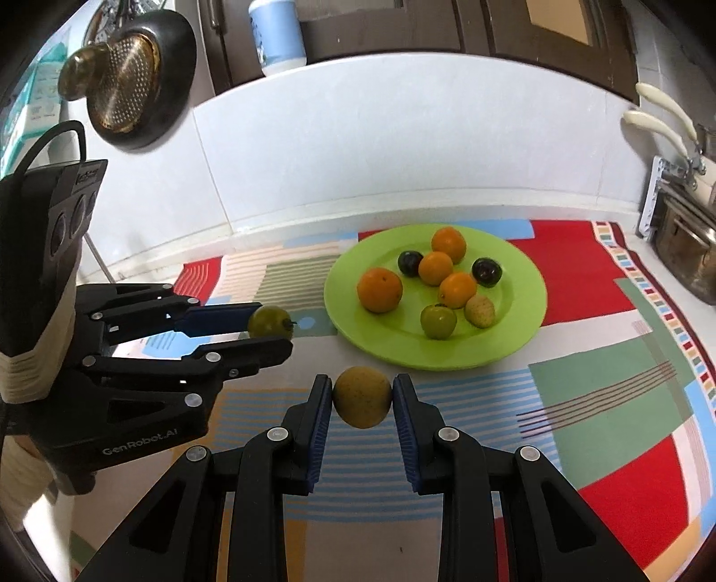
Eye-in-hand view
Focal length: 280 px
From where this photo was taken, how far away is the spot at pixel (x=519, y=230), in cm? 31.9 cm
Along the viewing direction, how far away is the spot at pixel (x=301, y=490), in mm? 66 mm
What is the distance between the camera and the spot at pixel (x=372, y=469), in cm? 15.4 cm
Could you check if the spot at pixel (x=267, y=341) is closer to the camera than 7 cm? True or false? false
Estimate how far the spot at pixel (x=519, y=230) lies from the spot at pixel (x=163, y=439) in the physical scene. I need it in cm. 40.5 cm
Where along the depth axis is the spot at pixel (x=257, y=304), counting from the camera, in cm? 16.1 cm
